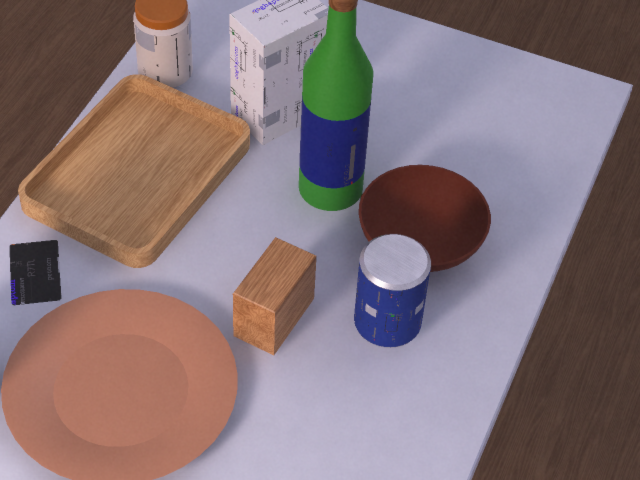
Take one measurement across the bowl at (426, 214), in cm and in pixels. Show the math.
Physical size ~ 14.6 cm
Endpoints: (368, 186), (483, 241)
Size in pixels = sqrt((483 - 368)**2 + (241 - 186)**2) = 127 px
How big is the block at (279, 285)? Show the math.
Physical size ~ 11.6 cm
Endpoints: (242, 339), (304, 251)
Size in pixels = sqrt((304 - 242)**2 + (339 - 251)**2) = 108 px
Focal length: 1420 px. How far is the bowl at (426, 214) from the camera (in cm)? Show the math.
Depth = focal length * physical size / size in pixels = 1420 * 14.6 / 127 = 163.2 cm
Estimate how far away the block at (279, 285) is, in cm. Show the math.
Depth = focal length * physical size / size in pixels = 1420 * 11.6 / 108 = 152.5 cm
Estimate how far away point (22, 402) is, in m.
1.447
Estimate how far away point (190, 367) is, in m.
1.490
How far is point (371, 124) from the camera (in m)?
1.734
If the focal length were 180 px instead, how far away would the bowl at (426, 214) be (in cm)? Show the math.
Depth = focal length * physical size / size in pixels = 180 * 14.6 / 127 = 20.7 cm
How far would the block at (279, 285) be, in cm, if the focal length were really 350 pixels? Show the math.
Depth = focal length * physical size / size in pixels = 350 * 11.6 / 108 = 37.6 cm
